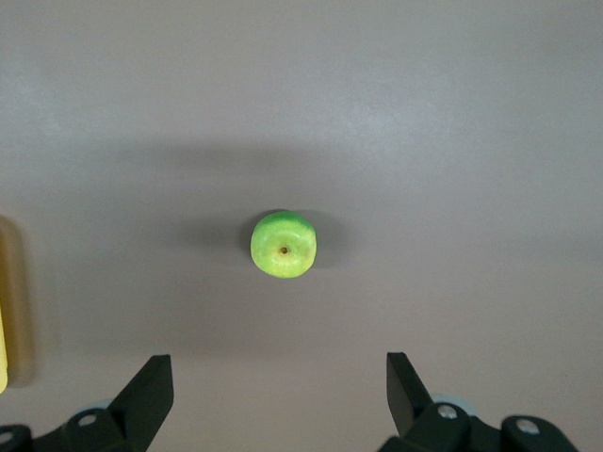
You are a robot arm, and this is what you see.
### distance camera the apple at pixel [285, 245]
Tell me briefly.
0.419 metres from the camera.

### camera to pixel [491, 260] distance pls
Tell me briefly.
Depth: 0.478 metres.

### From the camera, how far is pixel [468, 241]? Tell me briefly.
Close to 0.472 metres.

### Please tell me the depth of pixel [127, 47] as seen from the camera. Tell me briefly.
Close to 0.428 metres.

